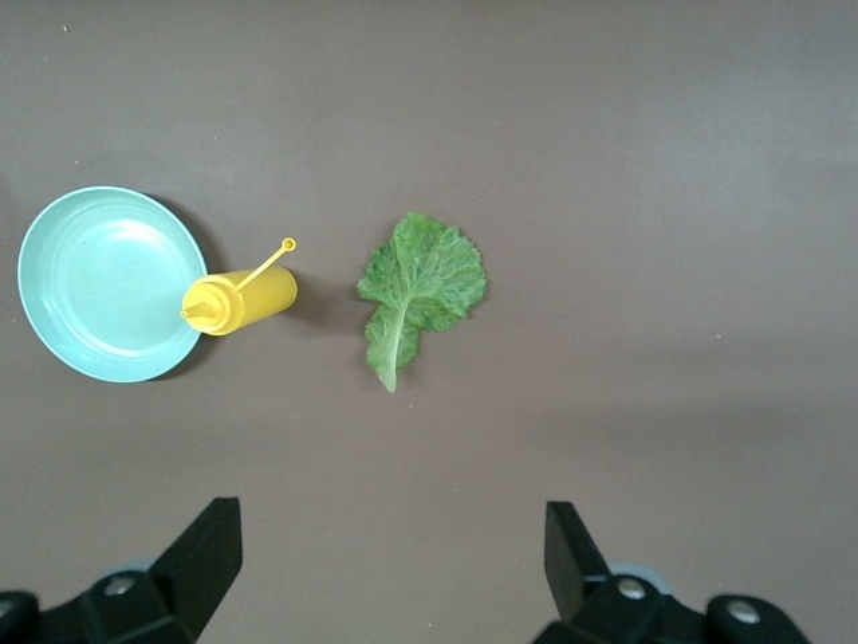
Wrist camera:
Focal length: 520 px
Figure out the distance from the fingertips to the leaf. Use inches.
roughly 14.3 inches
